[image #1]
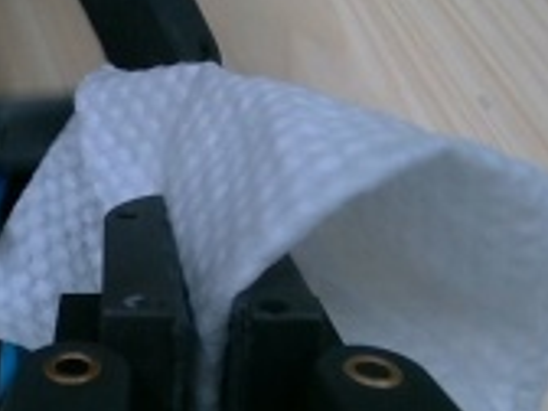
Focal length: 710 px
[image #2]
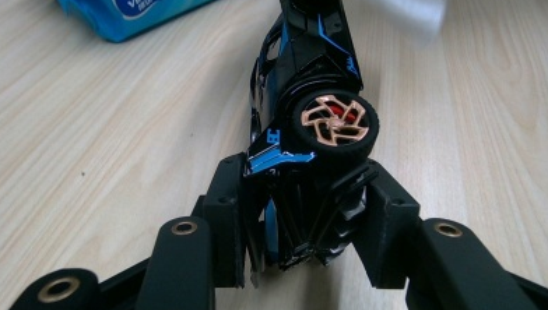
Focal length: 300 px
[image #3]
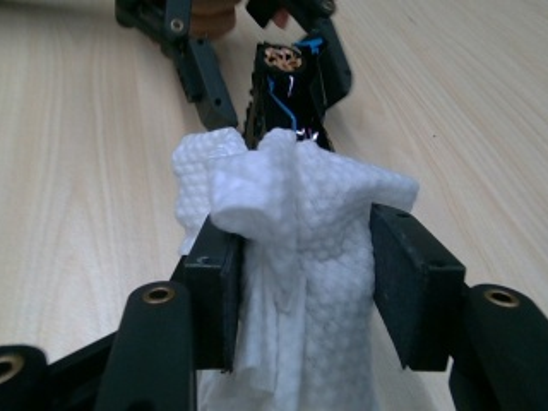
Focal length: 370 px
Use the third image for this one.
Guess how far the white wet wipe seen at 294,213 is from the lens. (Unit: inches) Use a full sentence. In camera coordinates, the white wet wipe seen at 294,213 has a depth of 3.4 inches.
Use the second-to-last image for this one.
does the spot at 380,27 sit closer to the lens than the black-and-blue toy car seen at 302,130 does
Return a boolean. false
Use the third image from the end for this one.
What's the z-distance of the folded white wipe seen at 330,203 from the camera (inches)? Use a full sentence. Seen from the camera, the folded white wipe seen at 330,203 lies at a depth of 3.2 inches.
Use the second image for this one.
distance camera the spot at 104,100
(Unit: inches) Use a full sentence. The camera sees the spot at 104,100 at a depth of 7.0 inches.
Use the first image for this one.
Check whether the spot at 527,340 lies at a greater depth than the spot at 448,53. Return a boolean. false
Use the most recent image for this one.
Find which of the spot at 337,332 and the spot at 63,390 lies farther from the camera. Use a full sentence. Between the spot at 337,332 and the spot at 63,390, the object deeper in the scene is the spot at 337,332.
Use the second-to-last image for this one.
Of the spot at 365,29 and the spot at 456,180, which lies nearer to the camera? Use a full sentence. Of the spot at 365,29 and the spot at 456,180, the lower depth value goes to the spot at 456,180.
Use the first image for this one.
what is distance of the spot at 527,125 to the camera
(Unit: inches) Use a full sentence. The spot at 527,125 appears at a camera distance of 7.3 inches.
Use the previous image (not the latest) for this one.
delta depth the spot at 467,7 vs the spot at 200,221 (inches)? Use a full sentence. Behind the spot at 200,221, at a greater camera distance, sits the spot at 467,7, by 6.4 inches.
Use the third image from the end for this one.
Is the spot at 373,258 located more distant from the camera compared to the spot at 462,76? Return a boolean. false
